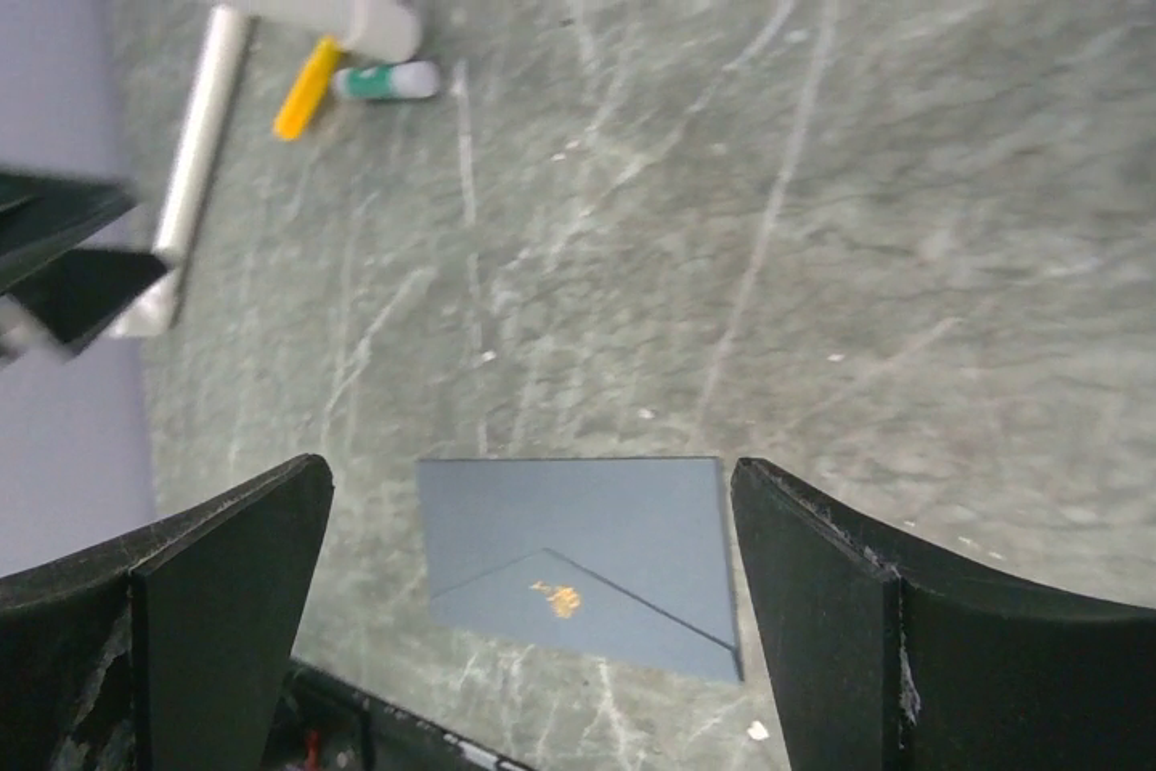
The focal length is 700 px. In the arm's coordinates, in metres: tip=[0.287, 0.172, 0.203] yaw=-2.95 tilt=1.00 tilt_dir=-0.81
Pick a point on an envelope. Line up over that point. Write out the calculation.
Envelope: at (588, 538)
Going straight down, the gripper lands at: (838, 397)
Error right in the image ≈ -0.131 m
Error up in the image ≈ -0.087 m
Image right, in the arm's axes = (cos(yaw), sin(yaw)) = (cos(-2.95), sin(-2.95)) = (-0.982, -0.190)
Image up, in the arm's axes = (-sin(yaw), cos(yaw)) = (0.190, -0.982)
Move = error right × image right + error up × image up = -0.131 × (-0.982, -0.190) + (-0.087) × (0.190, -0.982) = (0.112, 0.110) m
Goal = tip + move = (0.287, 0.172) + (0.112, 0.110) = (0.399, 0.282) m
Distance to move = √(0.112² + 0.110²) = 0.157 m
Already lined up (within 0.02 m)? 0.157 ≥ 0.02, so no
